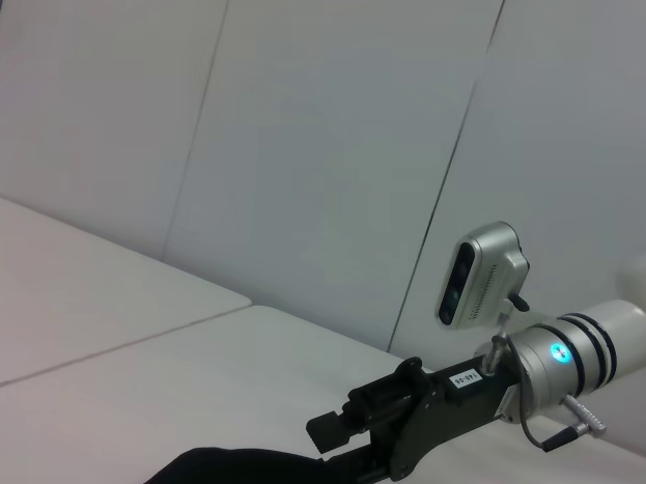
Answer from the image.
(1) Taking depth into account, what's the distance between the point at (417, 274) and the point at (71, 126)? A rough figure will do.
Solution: Just about 56 cm.
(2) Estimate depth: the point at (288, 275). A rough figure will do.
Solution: Roughly 88 cm.
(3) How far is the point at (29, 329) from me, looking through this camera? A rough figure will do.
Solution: Around 58 cm.
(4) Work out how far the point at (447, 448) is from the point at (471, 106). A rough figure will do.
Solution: Just about 42 cm.
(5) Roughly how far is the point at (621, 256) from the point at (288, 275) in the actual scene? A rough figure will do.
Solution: Around 42 cm, point to point.
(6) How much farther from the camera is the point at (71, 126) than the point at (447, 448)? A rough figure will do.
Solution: 36 cm farther.
